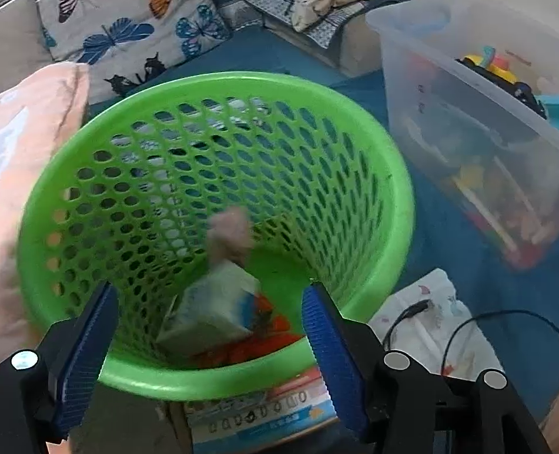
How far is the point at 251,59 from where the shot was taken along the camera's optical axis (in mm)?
999

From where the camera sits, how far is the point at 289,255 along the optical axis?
454 mm

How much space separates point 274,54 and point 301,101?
0.82m

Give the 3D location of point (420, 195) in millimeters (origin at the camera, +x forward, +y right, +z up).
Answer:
(569, 236, 47)

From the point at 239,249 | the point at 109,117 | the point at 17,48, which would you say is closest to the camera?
the point at 109,117

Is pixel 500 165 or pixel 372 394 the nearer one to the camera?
pixel 372 394

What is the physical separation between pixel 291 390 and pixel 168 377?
0.841ft

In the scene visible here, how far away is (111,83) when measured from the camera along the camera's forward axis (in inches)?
39.19

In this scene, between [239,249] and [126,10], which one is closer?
[239,249]

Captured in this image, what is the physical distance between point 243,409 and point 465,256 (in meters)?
0.37

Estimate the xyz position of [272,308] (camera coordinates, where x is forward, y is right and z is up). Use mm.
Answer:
(403, -6, -92)

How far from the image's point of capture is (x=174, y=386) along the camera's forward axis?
0.15 metres

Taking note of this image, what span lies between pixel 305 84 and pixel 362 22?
61.7 cm

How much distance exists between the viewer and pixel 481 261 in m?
0.48

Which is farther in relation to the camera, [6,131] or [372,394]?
[6,131]

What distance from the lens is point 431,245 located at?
1.682 feet

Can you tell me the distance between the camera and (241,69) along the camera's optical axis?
3.188ft

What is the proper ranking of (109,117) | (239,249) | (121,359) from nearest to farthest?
(121,359) < (109,117) < (239,249)

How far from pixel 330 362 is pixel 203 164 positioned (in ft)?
1.00

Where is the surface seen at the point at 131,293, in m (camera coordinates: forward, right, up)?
(0.344, -0.149, -0.070)

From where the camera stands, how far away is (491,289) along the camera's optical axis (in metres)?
0.45

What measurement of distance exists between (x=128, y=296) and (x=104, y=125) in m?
0.17

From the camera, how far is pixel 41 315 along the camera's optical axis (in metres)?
0.17
